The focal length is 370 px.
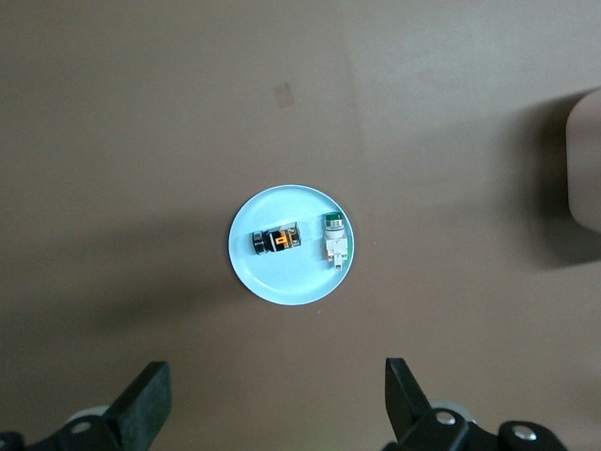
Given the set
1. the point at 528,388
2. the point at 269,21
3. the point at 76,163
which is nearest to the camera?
the point at 269,21

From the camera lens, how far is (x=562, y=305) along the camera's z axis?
58.3cm

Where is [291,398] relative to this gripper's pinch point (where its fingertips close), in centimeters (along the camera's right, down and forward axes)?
(-1.1, 22.7, 45.6)

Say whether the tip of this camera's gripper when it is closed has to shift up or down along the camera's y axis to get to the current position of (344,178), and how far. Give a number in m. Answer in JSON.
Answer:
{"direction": "up", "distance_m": 0.136}

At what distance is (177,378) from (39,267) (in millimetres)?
279

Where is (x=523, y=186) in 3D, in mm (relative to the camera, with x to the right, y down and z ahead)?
(327, -64, 537)

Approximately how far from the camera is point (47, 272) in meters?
0.56

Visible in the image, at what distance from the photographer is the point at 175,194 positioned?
53.5 centimetres

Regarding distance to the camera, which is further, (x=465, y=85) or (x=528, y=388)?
(x=528, y=388)

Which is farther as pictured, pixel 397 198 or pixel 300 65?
pixel 397 198

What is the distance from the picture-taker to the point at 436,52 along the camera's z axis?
0.49 meters

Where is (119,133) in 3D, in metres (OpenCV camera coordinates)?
(-0.261, -0.136, 0.513)

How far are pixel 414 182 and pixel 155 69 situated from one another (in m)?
0.40

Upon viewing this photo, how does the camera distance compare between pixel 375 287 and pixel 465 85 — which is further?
pixel 375 287

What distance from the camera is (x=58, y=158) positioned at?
52.1 cm

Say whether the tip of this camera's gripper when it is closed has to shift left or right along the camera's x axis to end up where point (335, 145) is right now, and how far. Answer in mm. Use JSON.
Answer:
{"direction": "right", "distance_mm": 56}

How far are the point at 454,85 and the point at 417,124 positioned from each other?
0.237 feet

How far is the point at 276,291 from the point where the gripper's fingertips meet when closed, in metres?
0.41

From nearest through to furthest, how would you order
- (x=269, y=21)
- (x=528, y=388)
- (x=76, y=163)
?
(x=269, y=21) → (x=76, y=163) → (x=528, y=388)

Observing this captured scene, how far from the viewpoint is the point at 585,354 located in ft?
1.98

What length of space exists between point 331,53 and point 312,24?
4.3 cm

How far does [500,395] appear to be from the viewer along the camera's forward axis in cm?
62.2

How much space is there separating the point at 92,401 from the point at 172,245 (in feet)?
1.05

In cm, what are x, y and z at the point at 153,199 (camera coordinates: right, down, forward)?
(-22.2, -4.4, 53.6)

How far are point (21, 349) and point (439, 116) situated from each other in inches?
29.49

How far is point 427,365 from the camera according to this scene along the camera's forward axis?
0.61m

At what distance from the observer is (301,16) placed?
1.572 ft
